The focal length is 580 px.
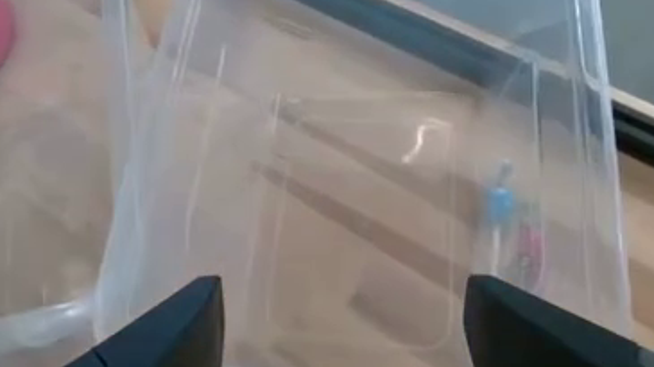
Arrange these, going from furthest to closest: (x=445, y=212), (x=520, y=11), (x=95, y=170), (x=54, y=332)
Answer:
(x=95, y=170)
(x=445, y=212)
(x=520, y=11)
(x=54, y=332)

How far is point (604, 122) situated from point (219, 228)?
0.24m

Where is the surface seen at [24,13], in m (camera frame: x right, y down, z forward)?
(-0.264, -0.148, 0.494)

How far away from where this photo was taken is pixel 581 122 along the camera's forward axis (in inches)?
9.34

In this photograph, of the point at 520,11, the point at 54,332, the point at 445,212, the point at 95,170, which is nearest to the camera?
the point at 54,332

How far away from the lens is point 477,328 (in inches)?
3.96

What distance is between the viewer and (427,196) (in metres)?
0.38

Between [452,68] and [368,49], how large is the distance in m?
0.06

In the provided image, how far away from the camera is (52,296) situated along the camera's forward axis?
1.231ft

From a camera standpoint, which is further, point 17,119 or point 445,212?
point 17,119

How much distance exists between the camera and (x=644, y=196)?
1.213 ft

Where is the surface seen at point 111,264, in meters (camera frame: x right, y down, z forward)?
(-0.082, 0.031, 0.217)

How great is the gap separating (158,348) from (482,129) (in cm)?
35.6

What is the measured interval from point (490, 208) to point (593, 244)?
0.504 ft

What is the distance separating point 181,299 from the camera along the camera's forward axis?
0.301 ft

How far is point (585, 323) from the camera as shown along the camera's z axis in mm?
84

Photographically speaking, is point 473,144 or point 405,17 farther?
point 405,17

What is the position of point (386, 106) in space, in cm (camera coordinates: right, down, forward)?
(4.1, -5.4, 41.6)

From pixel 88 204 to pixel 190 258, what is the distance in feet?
0.29

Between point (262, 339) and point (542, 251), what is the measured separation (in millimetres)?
178

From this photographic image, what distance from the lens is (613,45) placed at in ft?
4.69

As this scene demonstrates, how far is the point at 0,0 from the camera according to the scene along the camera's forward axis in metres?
0.49
